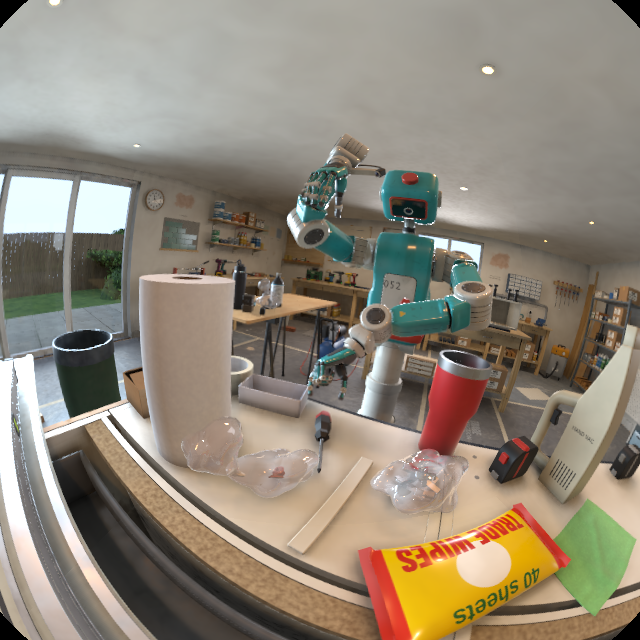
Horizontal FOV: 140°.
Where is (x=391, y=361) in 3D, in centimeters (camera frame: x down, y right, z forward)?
(12.2, 21.0, 74.3)

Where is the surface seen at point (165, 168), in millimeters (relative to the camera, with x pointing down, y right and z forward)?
(-1869, -1906, 2448)

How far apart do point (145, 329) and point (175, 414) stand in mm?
110

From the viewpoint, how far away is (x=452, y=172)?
1913mm

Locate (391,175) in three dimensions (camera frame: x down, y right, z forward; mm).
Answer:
(-383, 190, 602)

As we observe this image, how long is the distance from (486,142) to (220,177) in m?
3.08

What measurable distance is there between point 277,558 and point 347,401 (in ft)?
7.00

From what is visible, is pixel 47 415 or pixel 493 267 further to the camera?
pixel 493 267

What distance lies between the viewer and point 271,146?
78.41 inches

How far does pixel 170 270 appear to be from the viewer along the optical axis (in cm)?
331.4

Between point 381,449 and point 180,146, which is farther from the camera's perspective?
point 180,146

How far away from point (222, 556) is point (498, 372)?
2787mm

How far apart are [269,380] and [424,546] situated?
17.13 inches

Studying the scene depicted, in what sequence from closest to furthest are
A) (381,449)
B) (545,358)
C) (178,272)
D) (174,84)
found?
(381,449) → (174,84) → (178,272) → (545,358)

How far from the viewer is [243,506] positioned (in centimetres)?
25.4

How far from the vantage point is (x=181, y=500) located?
0.24 m

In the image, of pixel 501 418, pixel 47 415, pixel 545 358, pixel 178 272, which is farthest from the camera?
pixel 545 358

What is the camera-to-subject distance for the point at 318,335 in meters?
2.30

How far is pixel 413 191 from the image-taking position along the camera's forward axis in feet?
1.84

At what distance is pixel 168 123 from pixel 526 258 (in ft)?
18.20

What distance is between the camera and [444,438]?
0.36 meters

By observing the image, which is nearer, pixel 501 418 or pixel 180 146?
pixel 180 146

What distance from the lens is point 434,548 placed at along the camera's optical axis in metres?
0.18
